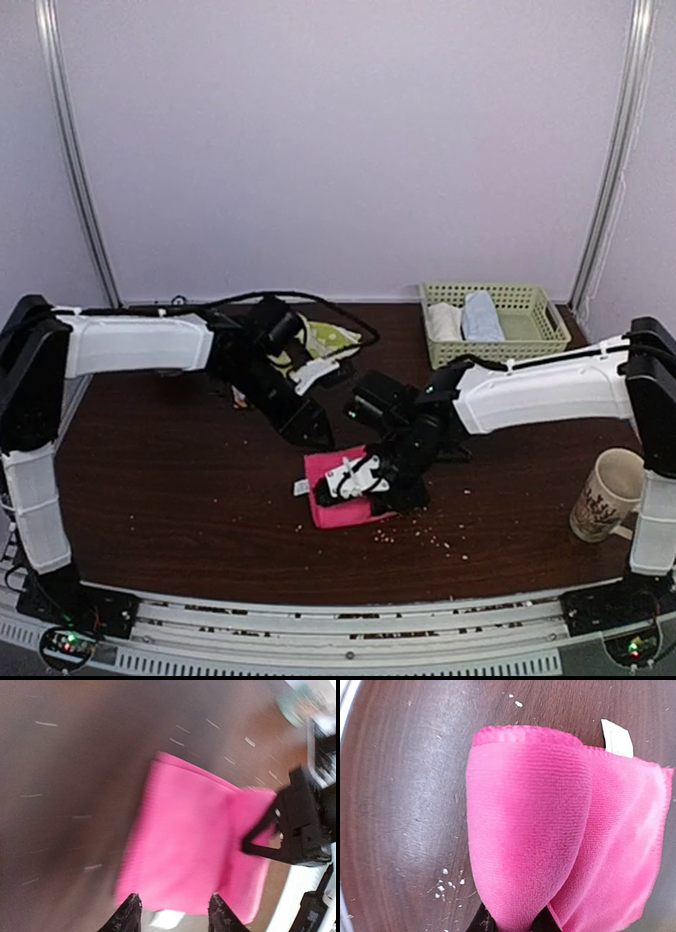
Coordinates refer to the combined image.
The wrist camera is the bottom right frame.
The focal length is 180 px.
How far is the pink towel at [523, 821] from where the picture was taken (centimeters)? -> It's roughly 5.8cm from the lens.
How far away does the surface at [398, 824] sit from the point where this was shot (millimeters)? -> 99mm.
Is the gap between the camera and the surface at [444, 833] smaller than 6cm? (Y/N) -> N
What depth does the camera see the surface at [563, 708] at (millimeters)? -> 97mm from the camera.
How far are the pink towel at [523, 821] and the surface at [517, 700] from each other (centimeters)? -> About 7.7cm apart.
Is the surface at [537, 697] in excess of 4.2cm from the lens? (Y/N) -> Y
